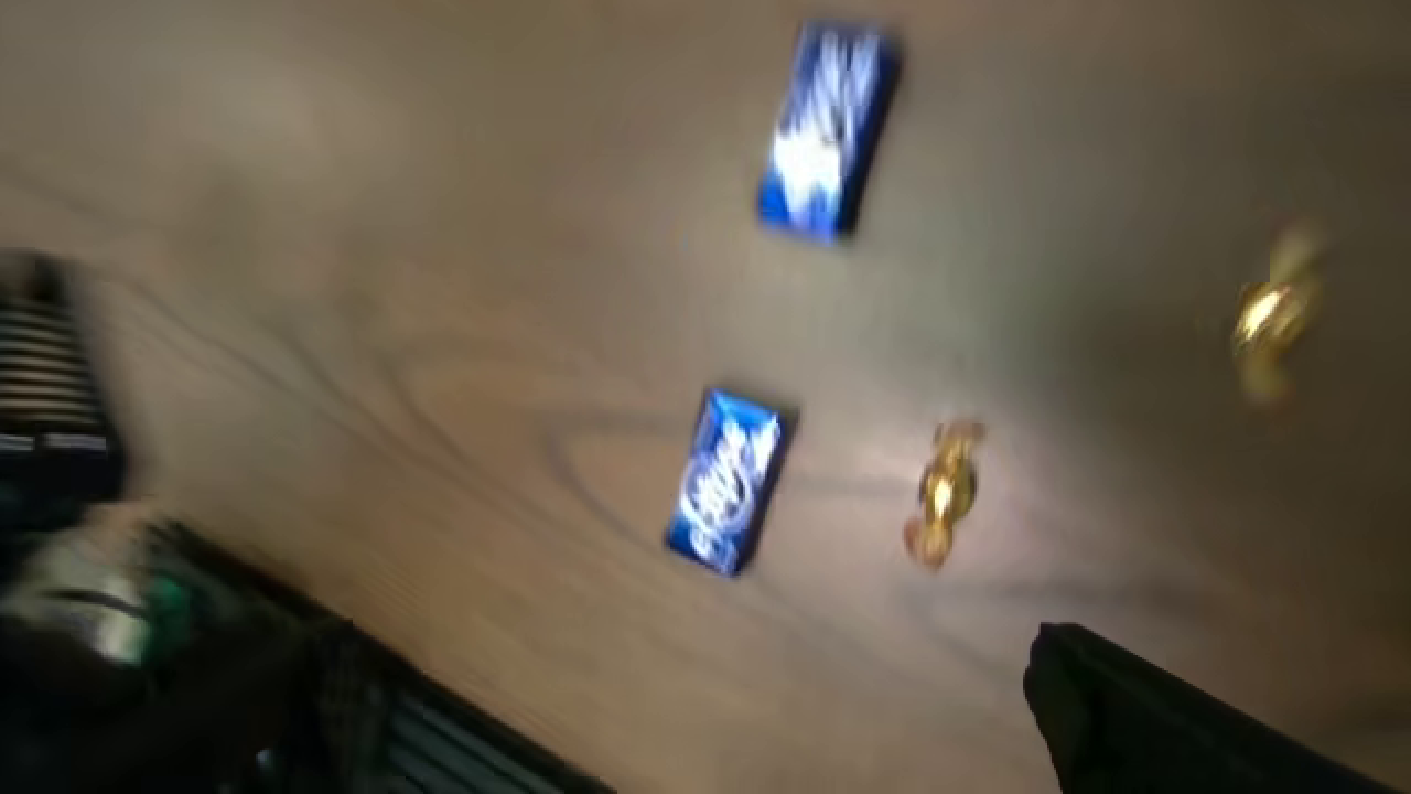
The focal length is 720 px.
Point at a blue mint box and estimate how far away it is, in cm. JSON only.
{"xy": [845, 56], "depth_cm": 26.6}
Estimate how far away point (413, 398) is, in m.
0.400
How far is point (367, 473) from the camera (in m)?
0.420
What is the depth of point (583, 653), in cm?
37.2
